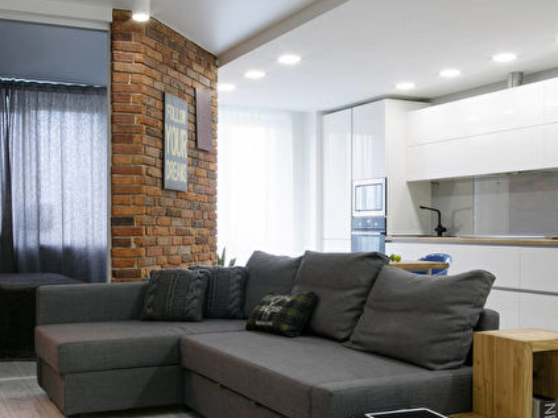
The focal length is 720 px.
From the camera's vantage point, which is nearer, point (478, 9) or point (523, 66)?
point (478, 9)

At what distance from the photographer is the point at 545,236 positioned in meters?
6.33

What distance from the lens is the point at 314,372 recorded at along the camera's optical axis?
2.84 metres

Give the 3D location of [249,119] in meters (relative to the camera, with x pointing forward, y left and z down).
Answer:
(8.30, 0.34, -1.03)

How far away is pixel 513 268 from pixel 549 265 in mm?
350

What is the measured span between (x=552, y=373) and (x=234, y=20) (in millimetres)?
3491

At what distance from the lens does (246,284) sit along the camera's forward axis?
180 inches

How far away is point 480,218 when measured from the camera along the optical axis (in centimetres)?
701

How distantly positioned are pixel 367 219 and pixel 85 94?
341cm

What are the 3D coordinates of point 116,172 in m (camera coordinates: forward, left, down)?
(5.10, 1.17, -0.26)

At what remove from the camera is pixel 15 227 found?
4903mm

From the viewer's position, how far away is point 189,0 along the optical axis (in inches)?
193

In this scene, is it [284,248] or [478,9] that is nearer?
[478,9]

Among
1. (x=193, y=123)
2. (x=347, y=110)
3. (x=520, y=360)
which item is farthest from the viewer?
(x=347, y=110)

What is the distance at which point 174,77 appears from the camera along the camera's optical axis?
5.63 m

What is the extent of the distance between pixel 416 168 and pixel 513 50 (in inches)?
70.3

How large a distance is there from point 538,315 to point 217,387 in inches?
118

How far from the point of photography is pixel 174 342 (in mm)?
3906

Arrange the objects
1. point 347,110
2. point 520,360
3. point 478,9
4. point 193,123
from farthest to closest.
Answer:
point 347,110 → point 193,123 → point 478,9 → point 520,360

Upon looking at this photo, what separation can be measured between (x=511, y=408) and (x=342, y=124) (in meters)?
5.63

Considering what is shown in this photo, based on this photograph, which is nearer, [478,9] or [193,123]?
[478,9]

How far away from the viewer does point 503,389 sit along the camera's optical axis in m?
2.70

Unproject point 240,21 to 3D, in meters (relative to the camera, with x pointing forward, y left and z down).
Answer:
(5.35, 0.29, -1.38)
